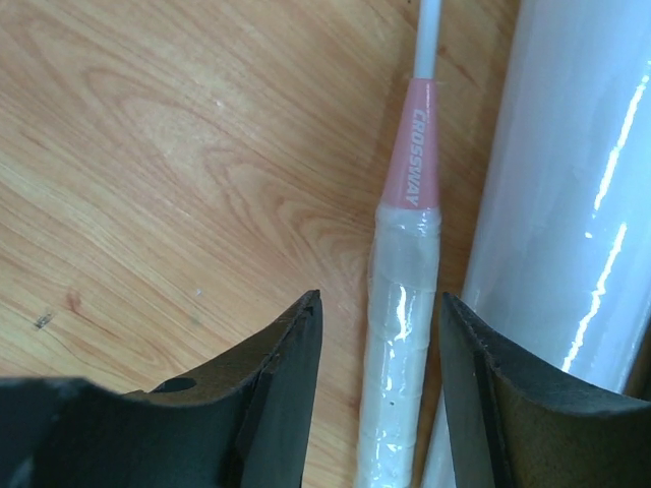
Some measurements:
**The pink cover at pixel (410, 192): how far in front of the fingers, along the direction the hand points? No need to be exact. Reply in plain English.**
For the fingertips to be even with the pink cover at pixel (410, 192), the arm must advance 3 cm.

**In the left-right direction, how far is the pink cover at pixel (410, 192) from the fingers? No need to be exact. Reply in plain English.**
The lateral offset of the pink cover at pixel (410, 192) from the gripper fingertips is 1 cm right.

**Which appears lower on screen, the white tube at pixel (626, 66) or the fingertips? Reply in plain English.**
In the camera image, the fingertips appear lower than the white tube at pixel (626, 66).

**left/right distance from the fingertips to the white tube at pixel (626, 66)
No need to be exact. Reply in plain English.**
The lateral move that lines the hand up with the white tube at pixel (626, 66) is 6 cm right.

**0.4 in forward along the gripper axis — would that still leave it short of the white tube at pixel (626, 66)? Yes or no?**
yes

